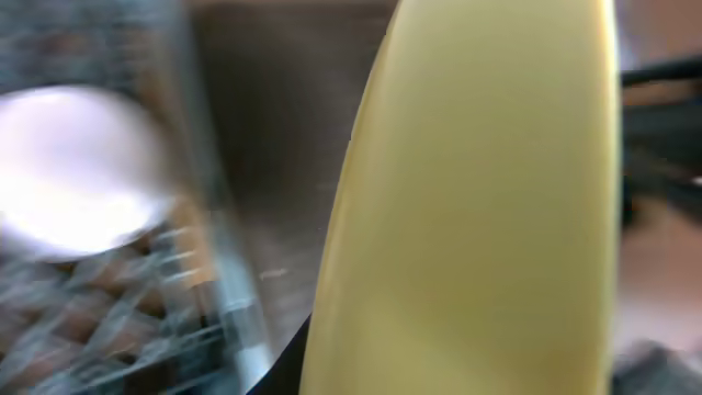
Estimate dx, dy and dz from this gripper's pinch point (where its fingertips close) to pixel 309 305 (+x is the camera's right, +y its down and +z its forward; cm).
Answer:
(-4.2, 7.2, 25.6)

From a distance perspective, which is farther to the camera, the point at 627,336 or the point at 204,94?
the point at 627,336

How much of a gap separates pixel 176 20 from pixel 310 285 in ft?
0.997

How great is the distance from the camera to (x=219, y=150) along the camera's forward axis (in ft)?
1.154

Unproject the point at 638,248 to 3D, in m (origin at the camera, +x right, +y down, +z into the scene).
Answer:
(0.470, 0.083, 0.581)

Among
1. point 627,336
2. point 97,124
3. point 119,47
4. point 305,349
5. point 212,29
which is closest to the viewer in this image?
point 305,349

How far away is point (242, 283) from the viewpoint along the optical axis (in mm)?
328

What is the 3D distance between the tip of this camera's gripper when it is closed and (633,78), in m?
0.213

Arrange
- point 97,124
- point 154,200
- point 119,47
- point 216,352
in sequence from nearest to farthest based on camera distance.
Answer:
point 97,124, point 154,200, point 216,352, point 119,47

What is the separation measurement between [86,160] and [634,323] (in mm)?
706

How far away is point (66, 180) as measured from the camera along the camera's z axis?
0.219 metres

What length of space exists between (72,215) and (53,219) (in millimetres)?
10

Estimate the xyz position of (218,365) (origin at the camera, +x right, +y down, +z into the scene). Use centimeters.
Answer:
(-11.3, 14.1, 29.7)

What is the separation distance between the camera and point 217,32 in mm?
383

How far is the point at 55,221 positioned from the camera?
21.3 cm

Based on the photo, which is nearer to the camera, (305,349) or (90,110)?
(305,349)

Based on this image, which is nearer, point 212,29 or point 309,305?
point 309,305

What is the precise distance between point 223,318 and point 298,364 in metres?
0.278

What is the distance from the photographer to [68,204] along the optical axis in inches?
8.55

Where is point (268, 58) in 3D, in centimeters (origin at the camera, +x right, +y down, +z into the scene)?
(-9.6, -15.6, 39.9)

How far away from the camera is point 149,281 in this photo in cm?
29.5

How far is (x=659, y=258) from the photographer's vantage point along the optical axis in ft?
1.961

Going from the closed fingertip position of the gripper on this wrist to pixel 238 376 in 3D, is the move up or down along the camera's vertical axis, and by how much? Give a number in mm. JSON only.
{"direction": "down", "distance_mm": 102}

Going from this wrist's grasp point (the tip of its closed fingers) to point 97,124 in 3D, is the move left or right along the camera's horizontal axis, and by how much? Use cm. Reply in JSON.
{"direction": "left", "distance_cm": 16.9}

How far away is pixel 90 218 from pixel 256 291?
15.4cm

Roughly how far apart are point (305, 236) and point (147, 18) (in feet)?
0.865

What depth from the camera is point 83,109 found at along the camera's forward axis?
0.765ft
